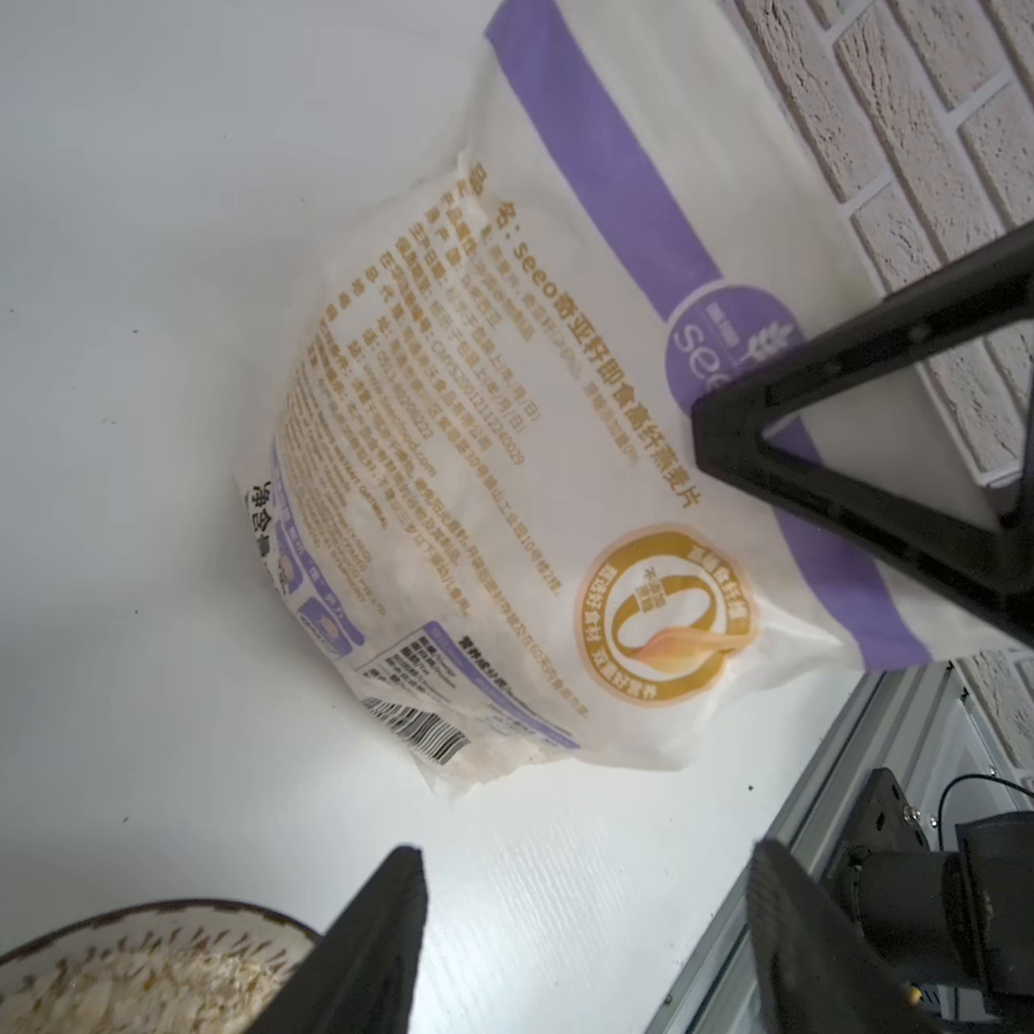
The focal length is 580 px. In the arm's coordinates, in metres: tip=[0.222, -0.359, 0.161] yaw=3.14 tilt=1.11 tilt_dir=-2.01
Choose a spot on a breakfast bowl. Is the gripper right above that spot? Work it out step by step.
Breakfast bowl: at (136, 976)
Going straight down, the gripper lands at: (311, 855)
Error right in the image ≈ -0.046 m
Error up in the image ≈ -0.022 m
Image right, in the arm's axes = (cos(yaw), sin(yaw)) = (cos(3.14), sin(3.14)) = (-1.000, 0.002)
Image up, in the arm's axes = (-sin(yaw), cos(yaw)) = (-0.002, -1.000)
Move = error right × image right + error up × image up = -0.046 × (-1.000, 0.002) + (-0.022) × (-0.002, -1.000) = (0.046, 0.022) m
Target = tip + move = (0.222, -0.359) + (0.046, 0.022) = (0.268, -0.337) m
Length of the move = √(0.046² + 0.022²) = 0.051 m
Lined up (within 0.02 m)? 0.051 ≥ 0.02, so no
